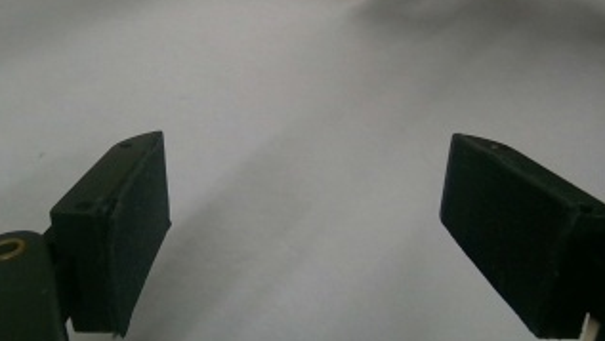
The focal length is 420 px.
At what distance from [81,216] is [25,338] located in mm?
20

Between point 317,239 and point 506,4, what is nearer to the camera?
point 317,239

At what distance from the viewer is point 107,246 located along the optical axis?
6.4 centimetres

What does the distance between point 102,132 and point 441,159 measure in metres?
0.14

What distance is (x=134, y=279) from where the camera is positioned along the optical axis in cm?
7.5

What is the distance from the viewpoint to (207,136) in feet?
0.51

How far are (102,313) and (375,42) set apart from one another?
18.8cm

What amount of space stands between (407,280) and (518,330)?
0.159ft

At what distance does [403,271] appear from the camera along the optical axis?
0.526 feet

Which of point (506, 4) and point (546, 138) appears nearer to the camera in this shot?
point (546, 138)

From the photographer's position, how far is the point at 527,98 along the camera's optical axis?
9.58 inches

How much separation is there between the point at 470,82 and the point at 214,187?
15.7cm

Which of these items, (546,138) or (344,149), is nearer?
(344,149)

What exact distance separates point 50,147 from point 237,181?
0.06 m

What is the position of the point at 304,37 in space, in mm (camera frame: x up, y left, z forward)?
(65, -1, 199)

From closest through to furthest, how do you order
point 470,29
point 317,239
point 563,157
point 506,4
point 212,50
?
point 317,239
point 212,50
point 563,157
point 470,29
point 506,4

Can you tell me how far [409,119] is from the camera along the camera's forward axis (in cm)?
20.0

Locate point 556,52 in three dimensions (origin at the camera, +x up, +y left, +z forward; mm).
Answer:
(77, -162, 279)

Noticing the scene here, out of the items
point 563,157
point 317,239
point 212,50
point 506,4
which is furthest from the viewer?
point 506,4

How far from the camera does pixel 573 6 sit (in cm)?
31.9

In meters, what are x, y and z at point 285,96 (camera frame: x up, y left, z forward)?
(0.032, 0.008, 0.177)

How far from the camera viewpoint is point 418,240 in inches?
6.67

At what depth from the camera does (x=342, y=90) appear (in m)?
0.19
